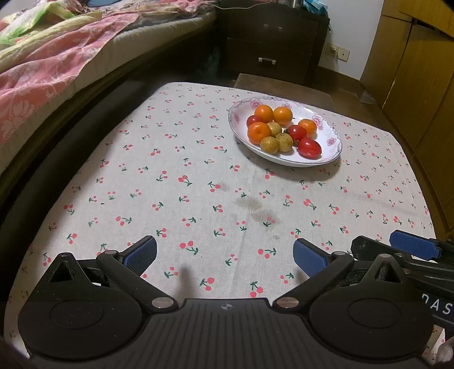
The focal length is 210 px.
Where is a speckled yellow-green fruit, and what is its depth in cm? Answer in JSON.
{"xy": [268, 145], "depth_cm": 27.4}
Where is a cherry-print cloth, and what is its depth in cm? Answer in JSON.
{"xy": [224, 213], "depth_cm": 23.6}
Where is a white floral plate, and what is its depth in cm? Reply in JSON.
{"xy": [328, 138], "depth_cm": 31.7}
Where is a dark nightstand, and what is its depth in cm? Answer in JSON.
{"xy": [273, 40], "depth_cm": 86.3}
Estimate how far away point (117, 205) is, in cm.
22.4
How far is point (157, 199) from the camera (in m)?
0.237
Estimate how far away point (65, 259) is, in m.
0.068
